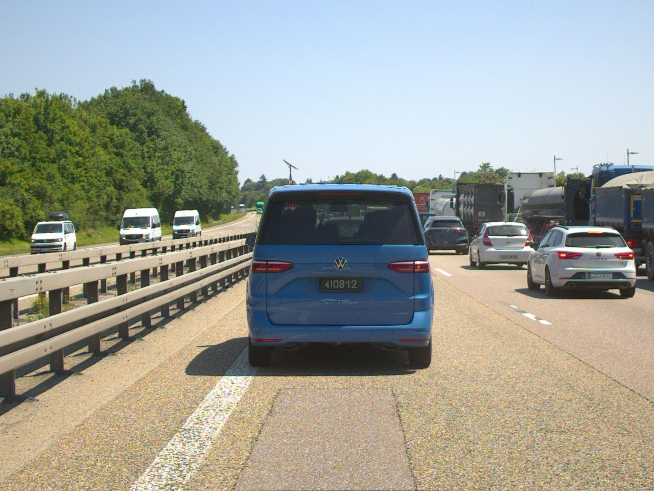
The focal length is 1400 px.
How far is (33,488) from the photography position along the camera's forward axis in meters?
7.95

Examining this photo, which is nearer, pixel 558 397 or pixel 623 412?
pixel 623 412

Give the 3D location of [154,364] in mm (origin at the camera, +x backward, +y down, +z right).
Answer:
(-14723, 1241, -1808)

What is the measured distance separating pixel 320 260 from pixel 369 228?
56cm

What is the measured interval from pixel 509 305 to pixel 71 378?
12993 millimetres

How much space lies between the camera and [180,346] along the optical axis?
16944mm

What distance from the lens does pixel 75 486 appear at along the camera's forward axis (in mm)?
8001

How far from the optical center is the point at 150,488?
8005mm

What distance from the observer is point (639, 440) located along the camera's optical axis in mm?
9770

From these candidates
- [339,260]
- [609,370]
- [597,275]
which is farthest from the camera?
[597,275]

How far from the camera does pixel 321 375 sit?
13.8 meters

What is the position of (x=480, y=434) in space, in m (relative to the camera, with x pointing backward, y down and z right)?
(-10.03, 1.35, 1.10)

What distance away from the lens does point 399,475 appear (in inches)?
328

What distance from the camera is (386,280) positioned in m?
13.4

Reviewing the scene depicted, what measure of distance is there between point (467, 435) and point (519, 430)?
55 cm

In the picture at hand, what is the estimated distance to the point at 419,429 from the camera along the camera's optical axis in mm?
10180

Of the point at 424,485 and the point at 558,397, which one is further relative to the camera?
the point at 558,397

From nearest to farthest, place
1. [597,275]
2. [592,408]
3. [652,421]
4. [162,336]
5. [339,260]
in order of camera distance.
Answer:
[652,421]
[592,408]
[339,260]
[162,336]
[597,275]

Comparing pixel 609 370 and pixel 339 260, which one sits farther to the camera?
pixel 609 370

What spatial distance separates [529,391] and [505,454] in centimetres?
346

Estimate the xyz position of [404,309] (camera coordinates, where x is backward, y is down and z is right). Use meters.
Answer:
(-13.40, 0.60, 0.75)

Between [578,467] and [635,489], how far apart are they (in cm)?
72

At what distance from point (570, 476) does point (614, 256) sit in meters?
19.1
